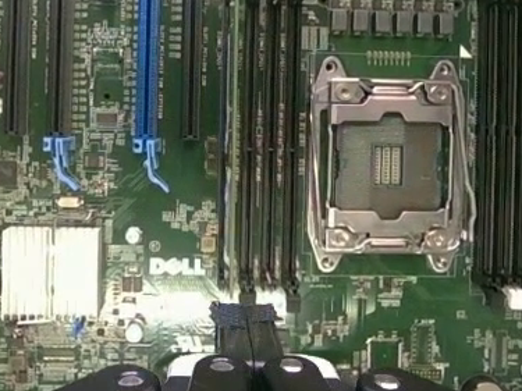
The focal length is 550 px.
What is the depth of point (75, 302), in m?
0.253
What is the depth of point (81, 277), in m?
0.254
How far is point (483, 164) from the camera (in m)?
0.267
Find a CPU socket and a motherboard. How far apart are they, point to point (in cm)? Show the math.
CPU socket: at (390, 188), depth ≈ 26.5 cm
Motherboard: at (266, 80), depth ≈ 26.4 cm
Gap in the image plane ≈ 8.0 cm
Depth gap = 26.5 - 26.4 = 0.1 cm
Total distance = √(gap in the image plane² + depth gap²) = √(8.0² + 0.1²) = 8.0 cm
